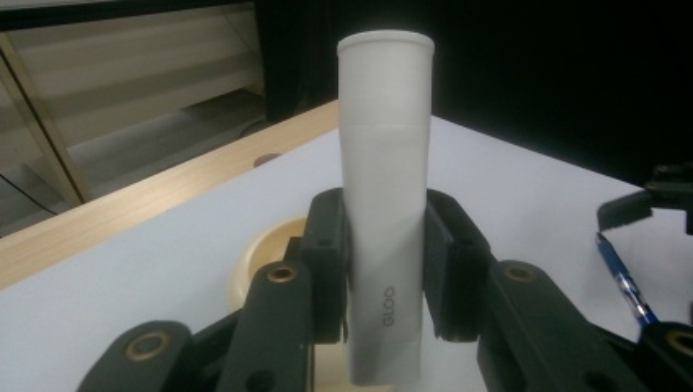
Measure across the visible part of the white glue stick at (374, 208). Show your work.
True size ≈ 2.0 cm
Edge pixels: (345, 208), (424, 208)
Apparent size = 424 − 345 = 79 px
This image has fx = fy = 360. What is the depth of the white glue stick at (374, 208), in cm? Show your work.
Depth = focal length × true size ÷ apparent size = 360 × 2.0 ÷ 79 = 9.1 cm
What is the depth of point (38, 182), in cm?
142.3
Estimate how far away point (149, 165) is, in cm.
160.2
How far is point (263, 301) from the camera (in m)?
0.062
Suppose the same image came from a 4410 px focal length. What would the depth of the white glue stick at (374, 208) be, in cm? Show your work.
Depth = focal length × true size ÷ apparent size = 4410 × 2.0 ÷ 79 = 111.6 cm
